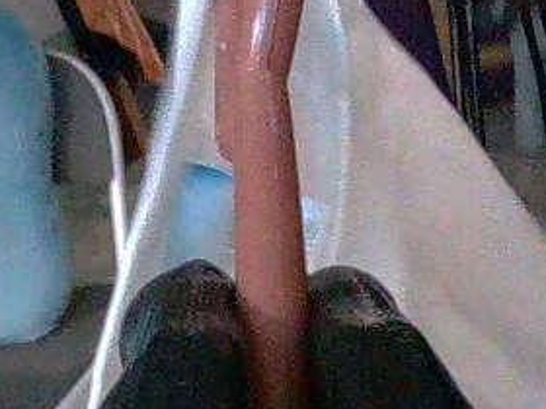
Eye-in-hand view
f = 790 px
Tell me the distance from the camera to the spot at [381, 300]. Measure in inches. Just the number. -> 3.3
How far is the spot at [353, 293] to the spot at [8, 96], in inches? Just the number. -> 35.6
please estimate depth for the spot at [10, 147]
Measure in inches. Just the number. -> 36.5
